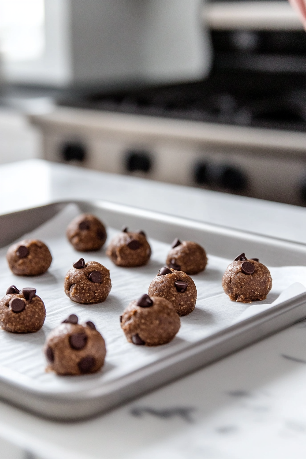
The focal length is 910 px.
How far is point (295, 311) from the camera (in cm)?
62.9
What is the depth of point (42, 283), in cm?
72.8
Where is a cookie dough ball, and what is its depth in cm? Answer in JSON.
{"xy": [74, 348], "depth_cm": 56.1}
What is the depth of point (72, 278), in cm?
68.6
